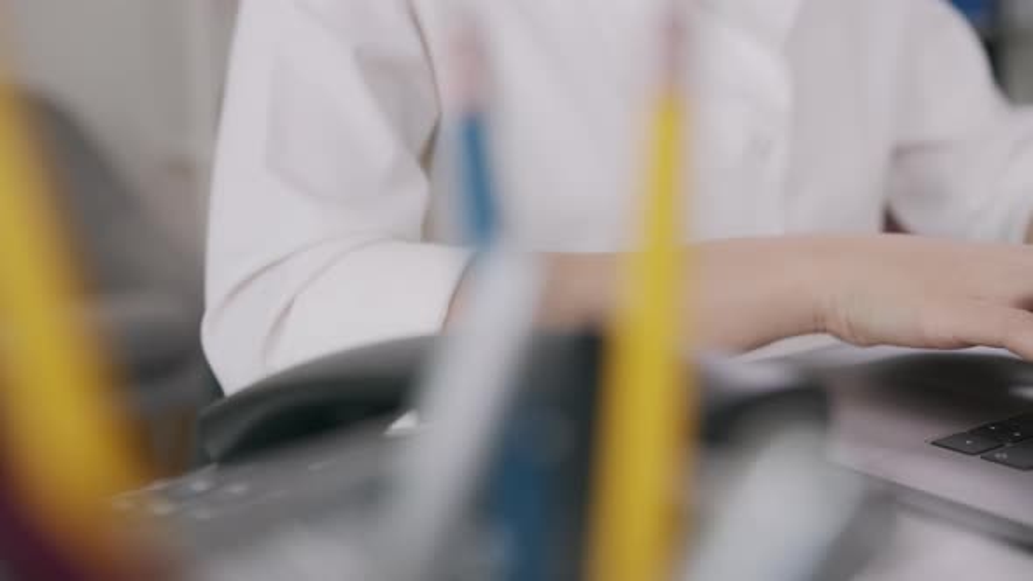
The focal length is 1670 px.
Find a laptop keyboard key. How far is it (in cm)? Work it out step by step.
Position in the image: (969, 443)
Opposite edges: (934, 441), (1000, 443)
Size in pixels = sqrt((1000 - 934)**2 + (443 - 441)**2) = 66 px
Physical size ~ 2.8 cm
Depth = focal length * physical size / size in pixels = 1670 * 2.8 / 66 = 70.8 cm
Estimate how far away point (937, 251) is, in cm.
88.8
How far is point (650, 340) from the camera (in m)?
0.394
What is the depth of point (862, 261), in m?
0.860
